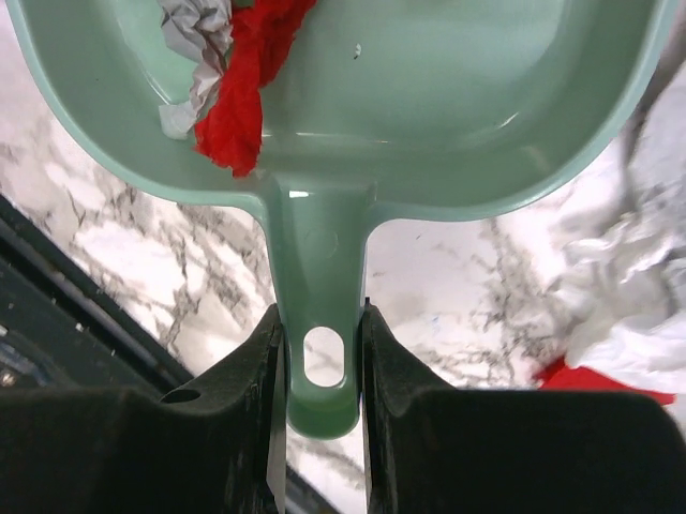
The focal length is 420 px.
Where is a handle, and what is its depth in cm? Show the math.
Location: (315, 227)
Edge pixels: (280, 312), (361, 312)
Size in pixels = 361 - 280 = 81 px
Real size ≈ 2.3 cm
Depth = focal length × real size / size in pixels = 420 × 2.3 / 81 = 11.9 cm
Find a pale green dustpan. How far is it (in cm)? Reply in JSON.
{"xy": [470, 106], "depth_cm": 11.6}
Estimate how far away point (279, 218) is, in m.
0.111
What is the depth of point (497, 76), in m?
0.111
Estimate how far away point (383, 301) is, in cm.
22.2
